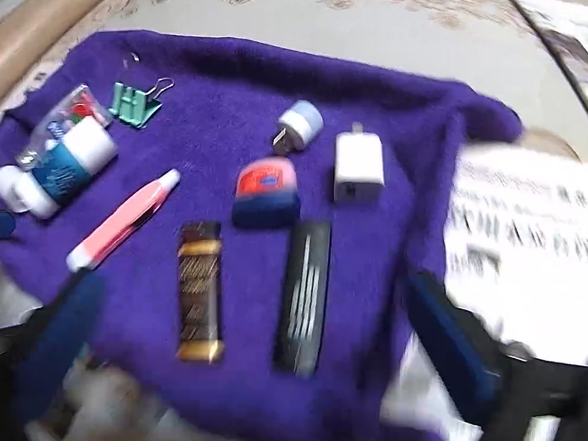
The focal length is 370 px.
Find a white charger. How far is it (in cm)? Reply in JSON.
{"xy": [360, 168], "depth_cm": 17.7}
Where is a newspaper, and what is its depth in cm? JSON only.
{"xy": [524, 224], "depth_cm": 16.6}
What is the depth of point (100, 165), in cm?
23.5
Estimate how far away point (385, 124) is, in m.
0.22
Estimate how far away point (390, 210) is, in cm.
18.7
